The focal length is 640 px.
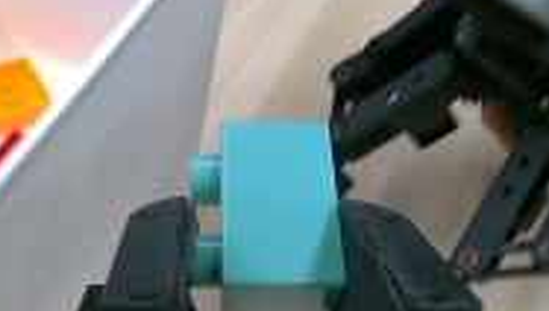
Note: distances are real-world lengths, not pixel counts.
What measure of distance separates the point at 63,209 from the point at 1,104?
161mm

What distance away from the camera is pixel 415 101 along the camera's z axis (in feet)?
0.74

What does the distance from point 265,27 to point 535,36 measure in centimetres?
19.9

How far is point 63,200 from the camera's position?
0.431ft

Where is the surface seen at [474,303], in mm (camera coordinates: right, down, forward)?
(23, 17, 74)

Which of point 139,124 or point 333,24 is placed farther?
point 333,24

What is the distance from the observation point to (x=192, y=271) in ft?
0.30

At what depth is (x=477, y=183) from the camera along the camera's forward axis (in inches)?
12.36

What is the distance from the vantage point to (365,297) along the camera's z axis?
85 mm

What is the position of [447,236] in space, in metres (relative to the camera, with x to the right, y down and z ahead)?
(0.077, 0.037, 0.292)

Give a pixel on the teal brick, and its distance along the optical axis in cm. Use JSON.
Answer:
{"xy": [280, 218], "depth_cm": 9.6}

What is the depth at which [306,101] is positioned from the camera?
328 millimetres

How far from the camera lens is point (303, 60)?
346 mm

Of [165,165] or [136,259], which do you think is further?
[165,165]

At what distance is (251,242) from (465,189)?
23.7 centimetres

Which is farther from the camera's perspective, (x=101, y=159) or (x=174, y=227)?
(x=101, y=159)

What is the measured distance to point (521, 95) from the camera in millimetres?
202
